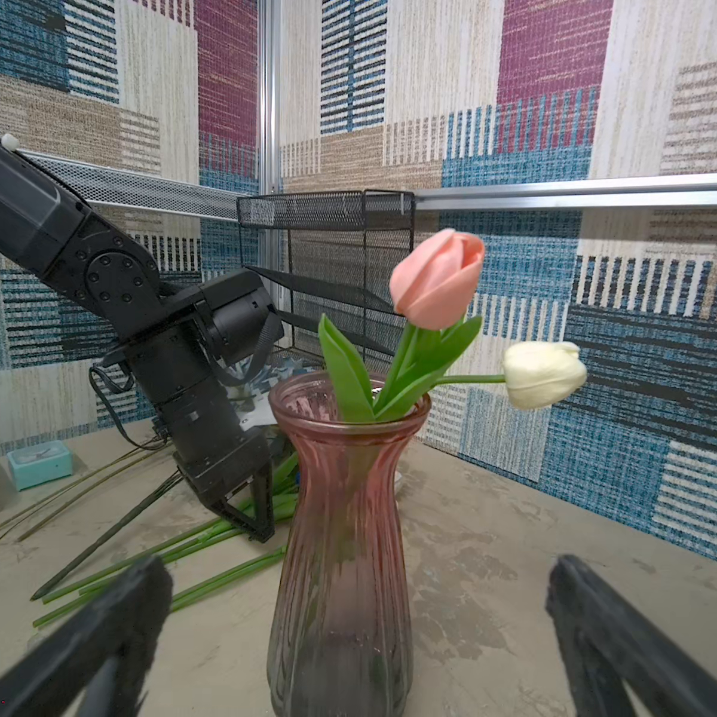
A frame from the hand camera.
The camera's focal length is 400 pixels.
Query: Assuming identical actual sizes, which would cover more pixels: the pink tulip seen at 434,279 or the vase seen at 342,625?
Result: The pink tulip
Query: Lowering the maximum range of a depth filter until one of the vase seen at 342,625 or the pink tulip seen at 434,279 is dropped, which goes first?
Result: The vase
